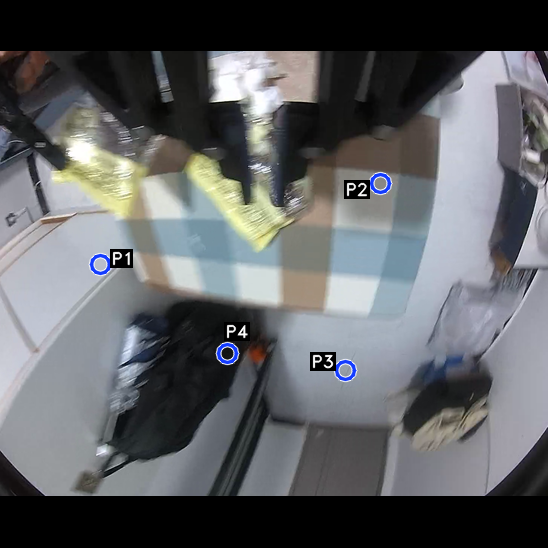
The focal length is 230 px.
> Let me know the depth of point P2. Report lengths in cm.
19.5
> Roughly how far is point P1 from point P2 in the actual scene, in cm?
53.6
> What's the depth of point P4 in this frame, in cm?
52.1
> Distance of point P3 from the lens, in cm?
118.5
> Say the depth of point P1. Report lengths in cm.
40.9
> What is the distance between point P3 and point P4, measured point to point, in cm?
91.2
